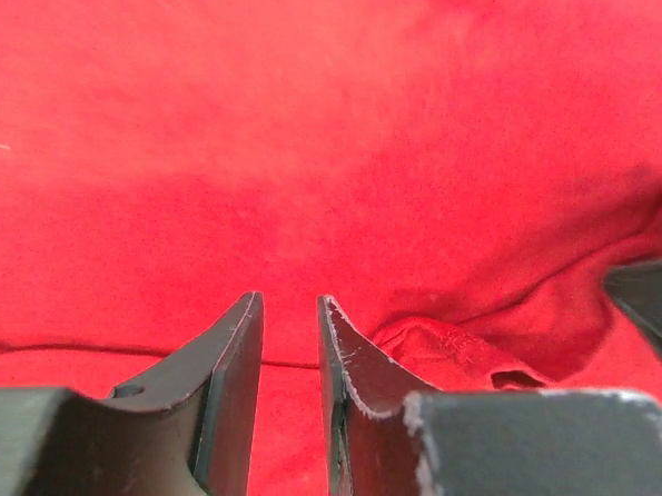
How far is the red cloth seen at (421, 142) from where the picture was taken (metres)?
0.21 m
Say whether the arm needs to shift left or right to align with the red cloth.
Right
